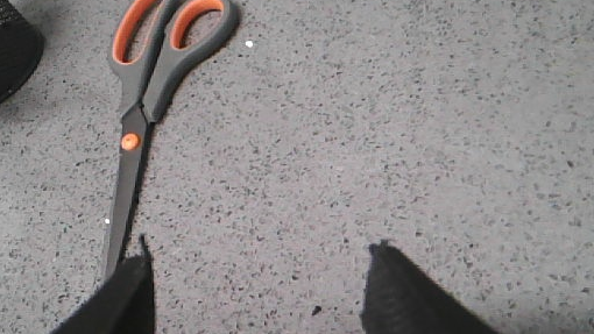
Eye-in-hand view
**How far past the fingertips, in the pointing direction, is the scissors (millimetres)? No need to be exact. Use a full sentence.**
To be level with the scissors, the gripper must still advance 231 millimeters.

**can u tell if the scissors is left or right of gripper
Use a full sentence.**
The lateral correction needed for the scissors is to the left.

